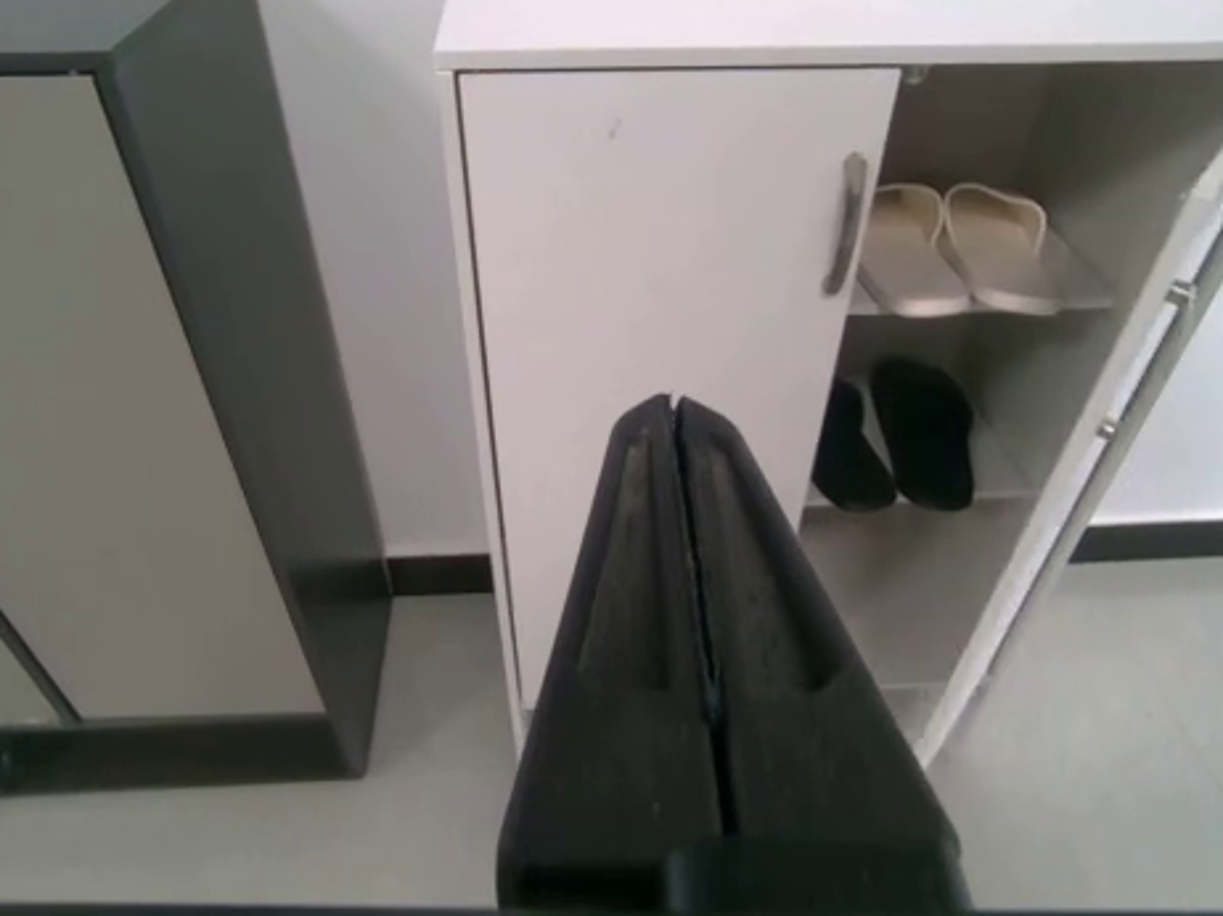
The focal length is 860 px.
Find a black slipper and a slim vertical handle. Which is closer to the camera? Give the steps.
Black slipper: at (919, 401), depth ≈ 87.5 cm
Slim vertical handle: at (856, 165), depth ≈ 51.6 cm
Comparison: 51.6 < 87.5
Closer to the camera: slim vertical handle
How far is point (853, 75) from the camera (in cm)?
48.6
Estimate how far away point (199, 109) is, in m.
0.573
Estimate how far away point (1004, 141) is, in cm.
79.9
